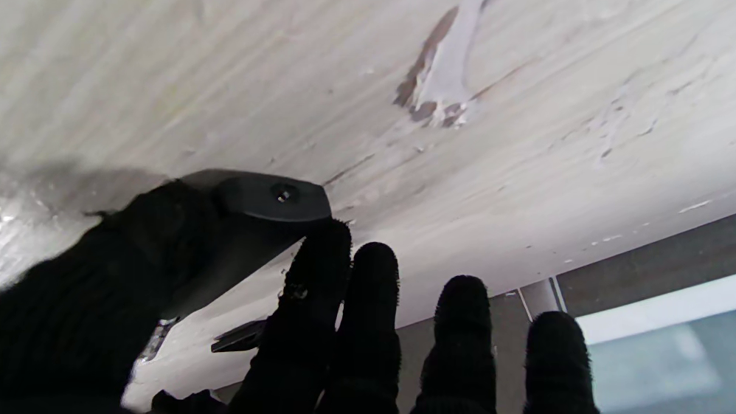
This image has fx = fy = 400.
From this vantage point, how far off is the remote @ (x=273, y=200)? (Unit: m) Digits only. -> 0.106
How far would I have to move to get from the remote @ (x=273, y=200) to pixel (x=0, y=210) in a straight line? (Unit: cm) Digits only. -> 6.9
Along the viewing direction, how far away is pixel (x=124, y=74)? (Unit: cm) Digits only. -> 7.1
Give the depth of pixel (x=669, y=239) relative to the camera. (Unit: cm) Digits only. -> 40.7
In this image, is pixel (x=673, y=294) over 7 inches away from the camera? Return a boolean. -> true
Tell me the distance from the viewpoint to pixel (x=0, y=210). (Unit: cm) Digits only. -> 9.2
